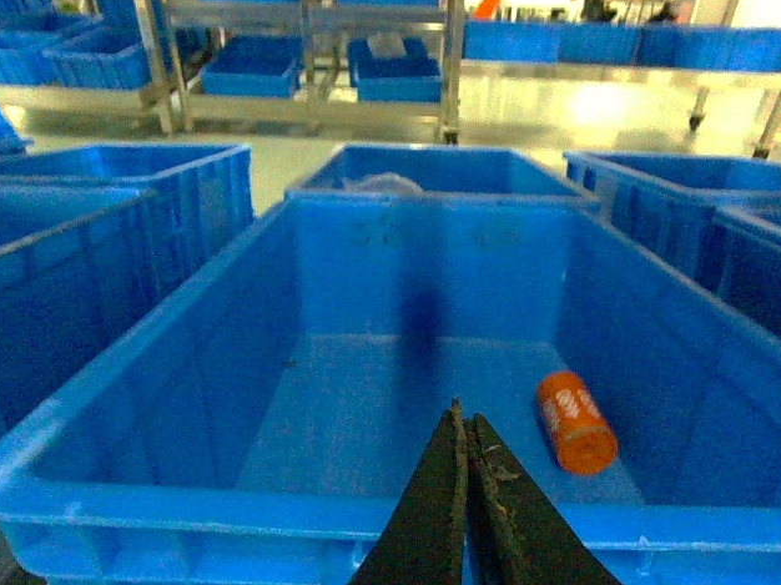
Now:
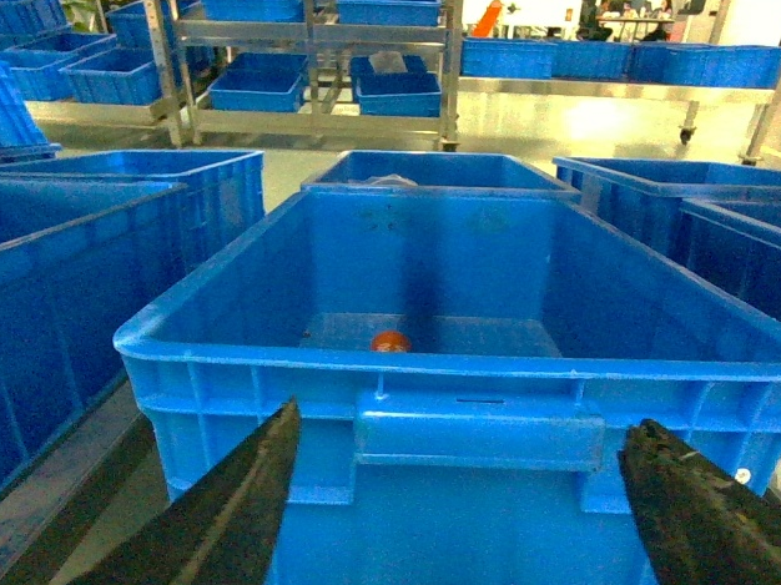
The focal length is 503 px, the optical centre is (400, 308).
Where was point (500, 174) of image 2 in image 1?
[506, 172]
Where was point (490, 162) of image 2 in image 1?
[495, 158]
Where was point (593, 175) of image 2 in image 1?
[609, 175]
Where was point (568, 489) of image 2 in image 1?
out of view
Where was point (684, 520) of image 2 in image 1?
on the gripper
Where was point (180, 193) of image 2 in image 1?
[149, 202]
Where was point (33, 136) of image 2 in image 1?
[0, 130]
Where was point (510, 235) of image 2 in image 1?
[521, 249]
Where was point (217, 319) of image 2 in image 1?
[161, 391]
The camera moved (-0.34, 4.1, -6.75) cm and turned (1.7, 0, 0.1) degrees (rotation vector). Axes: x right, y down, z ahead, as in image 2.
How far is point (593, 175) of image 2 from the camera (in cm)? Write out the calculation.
In image 1: (609, 175)
Lens distortion: small
Without the rotation = (609, 175) rotated by (-1.7, 0, -0.1) degrees = (607, 190)
Parallax in y = 190 - 175 = 15 px
Pixels from centre = 190 - 308 = -118 px
Depth = (focal length × move down - pixels from centre × move ahead) / parallax = (503 × 4.1 - (-118) × (-6.75)) / 15 = (2062.3 - 796.5) / 15 = 1265.8 / 15 = 84.4 cm
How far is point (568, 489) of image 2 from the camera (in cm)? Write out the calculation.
In image 1: out of view, so can't triangulate
Depth ≈ 23.2 cm
